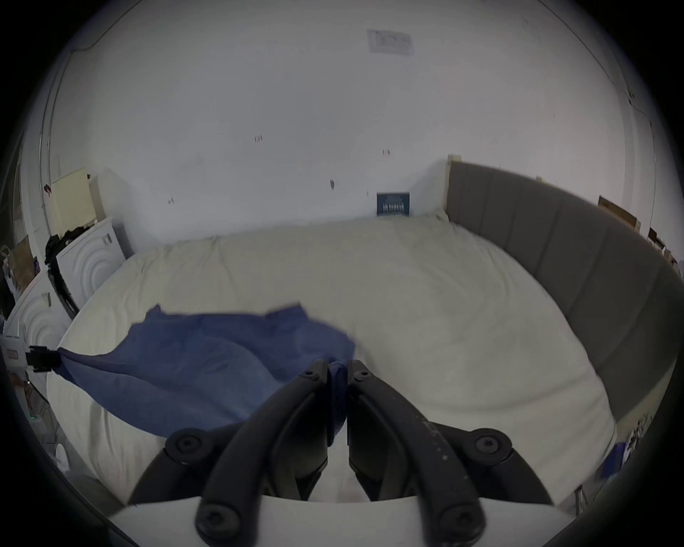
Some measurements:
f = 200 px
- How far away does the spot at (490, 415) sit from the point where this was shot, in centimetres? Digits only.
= 20.4
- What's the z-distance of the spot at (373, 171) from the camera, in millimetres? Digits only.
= 914
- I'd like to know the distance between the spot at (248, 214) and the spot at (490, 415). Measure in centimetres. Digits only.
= 119.9
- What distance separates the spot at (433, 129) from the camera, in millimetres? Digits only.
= 788
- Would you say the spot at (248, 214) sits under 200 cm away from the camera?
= yes
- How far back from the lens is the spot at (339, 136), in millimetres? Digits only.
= 816
